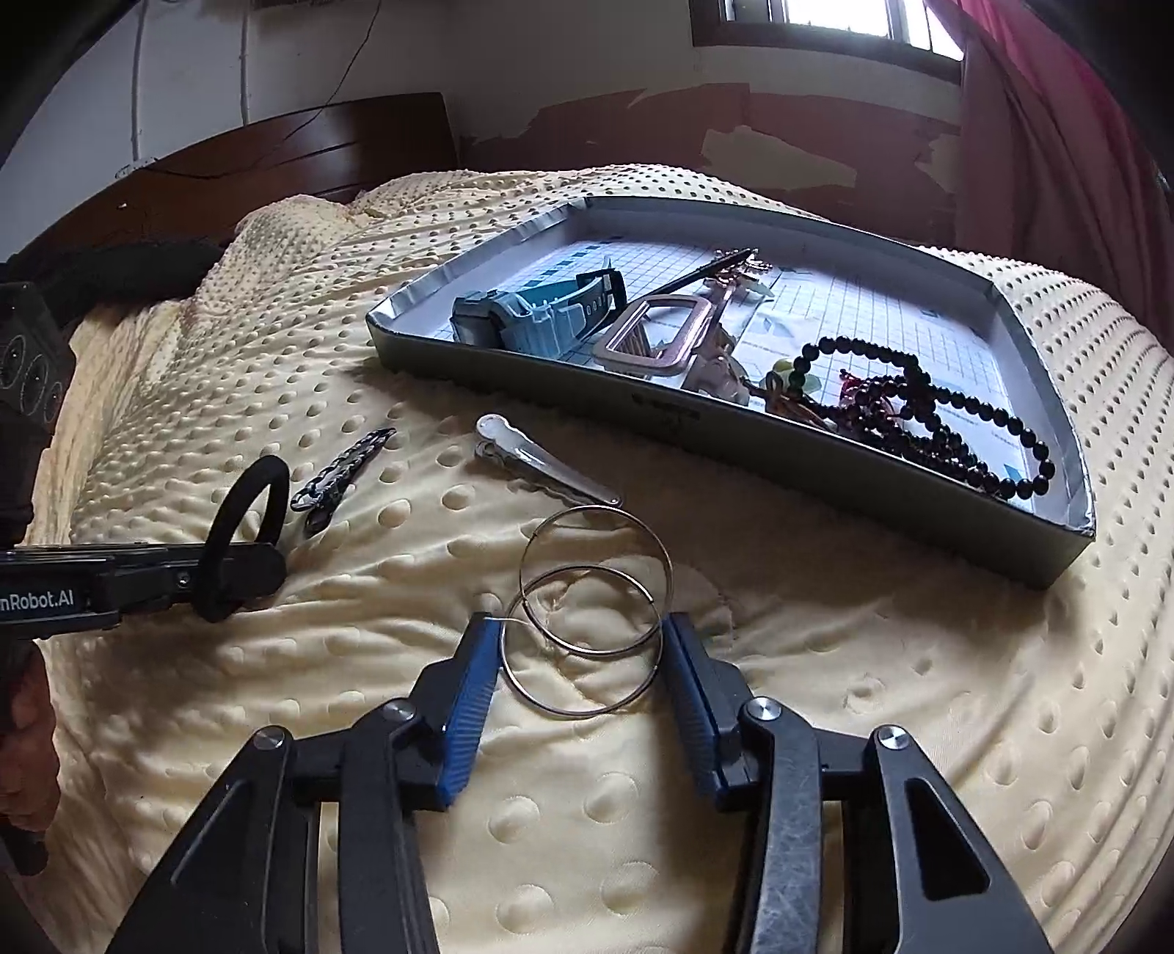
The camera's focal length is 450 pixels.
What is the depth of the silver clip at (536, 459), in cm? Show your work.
Actual span ≈ 5.5 cm
Endpoints: (476, 429), (621, 502)
Apparent span = √((621 − 476)² + (502 − 429)²) = 162 px
Depth = focal length × actual span ÷ apparent span = 450 × 5.5 ÷ 162 = 15.3 cm
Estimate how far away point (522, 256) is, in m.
0.298
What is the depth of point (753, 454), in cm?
13.5
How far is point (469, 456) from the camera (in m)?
0.155
